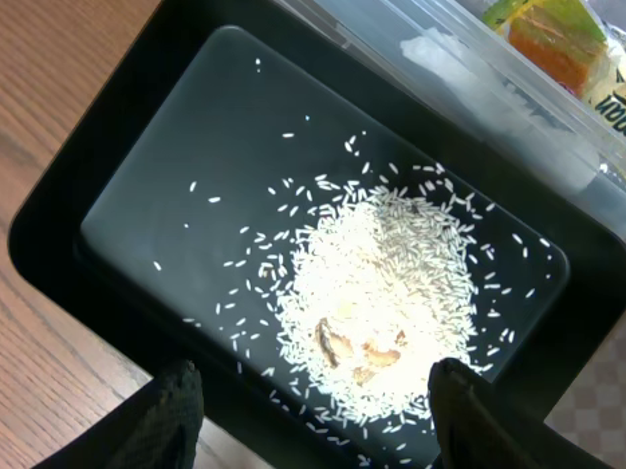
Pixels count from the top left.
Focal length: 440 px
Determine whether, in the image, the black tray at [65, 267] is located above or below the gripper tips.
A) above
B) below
A)
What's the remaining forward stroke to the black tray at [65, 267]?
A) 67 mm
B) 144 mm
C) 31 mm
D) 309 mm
B)
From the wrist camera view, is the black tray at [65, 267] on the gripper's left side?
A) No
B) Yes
B)
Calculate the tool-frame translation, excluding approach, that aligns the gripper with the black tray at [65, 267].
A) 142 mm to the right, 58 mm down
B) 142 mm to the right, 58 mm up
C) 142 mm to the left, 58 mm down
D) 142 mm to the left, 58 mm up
C)
